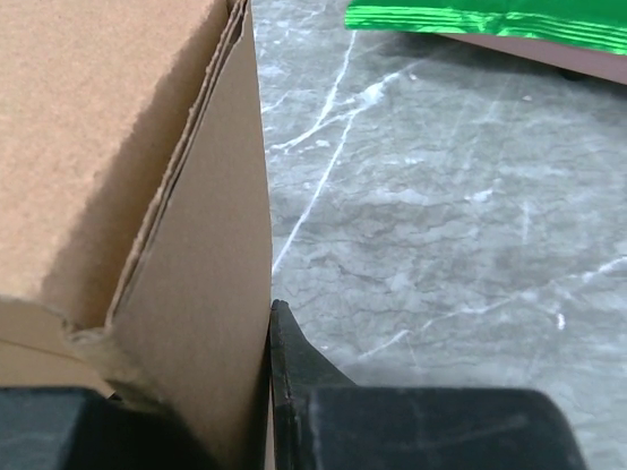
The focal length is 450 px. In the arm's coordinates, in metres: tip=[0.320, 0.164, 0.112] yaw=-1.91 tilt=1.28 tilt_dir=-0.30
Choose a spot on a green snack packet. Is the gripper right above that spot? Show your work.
Green snack packet: pixel (580, 16)
Going straight down, the gripper lands at: (257, 312)
Error right in the picture: about 0.161 m
Error up in the picture: about 0.167 m
Picture right, in the arm's axes = (cos(yaw), sin(yaw)) = (cos(-1.91), sin(-1.91)) = (-0.333, -0.943)
Picture up, in the arm's axes = (-sin(yaw), cos(yaw)) = (0.943, -0.333)
Move = error right * picture right + error up * picture up = 0.161 * (-0.333, -0.943) + 0.167 * (0.943, -0.333) = (0.104, -0.207) m
Goal = tip + move = (0.320, 0.164) + (0.104, -0.207) = (0.424, -0.043) m
Length of the move = sqrt(0.104^2 + (-0.207)^2) = 0.232 m
Lined up (within 0.02 m)? 0.232 >= 0.02, so no
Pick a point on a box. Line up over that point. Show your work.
Box: pixel (87, 247)
Going straight down, the gripper lands at: (257, 312)
Error right in the picture: about -0.003 m
Error up in the picture: about -0.021 m, after correcting for the viewing angle (in raw pixels, the point is above the landing spot)
Picture right, in the arm's axes = (cos(yaw), sin(yaw)) = (cos(-1.91), sin(-1.91)) = (-0.333, -0.943)
Picture up, in the arm's axes = (-sin(yaw), cos(yaw)) = (0.943, -0.333)
Move = error right * picture right + error up * picture up = -0.003 * (-0.333, -0.943) + (-0.021) * (0.943, -0.333) = (-0.019, 0.010) m
Goal = tip + move = (0.320, 0.164) + (-0.019, 0.010) = (0.301, 0.174) m
Length of the move = sqrt((-0.019)^2 + 0.010^2) = 0.021 m
Lined up before the move (within 0.02 m)? 0.021 >= 0.02, so no
